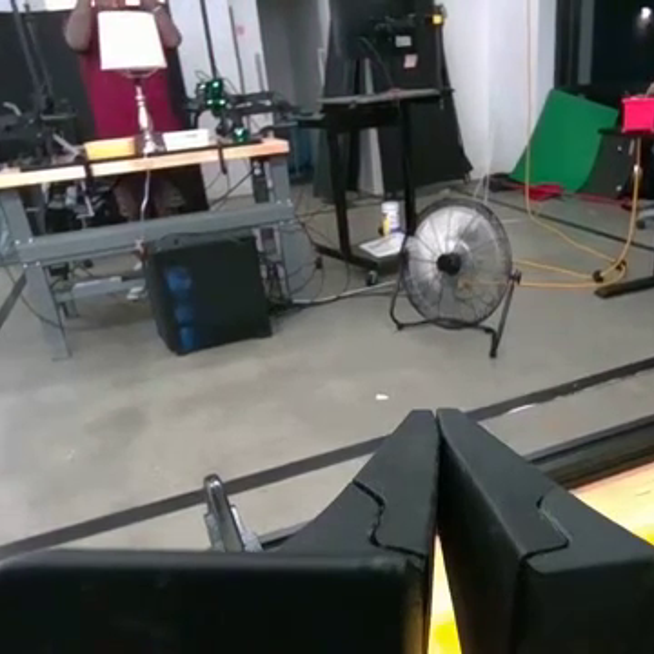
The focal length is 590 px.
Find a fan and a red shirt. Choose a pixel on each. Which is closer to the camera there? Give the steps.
Fan: at (456, 273), depth ≈ 232.2 cm
Red shirt: at (109, 88), depth ≈ 259.1 cm
Comparison: 232.2 < 259.1
Closer: fan
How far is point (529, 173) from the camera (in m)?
4.584
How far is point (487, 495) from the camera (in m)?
0.072
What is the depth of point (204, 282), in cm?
245.8
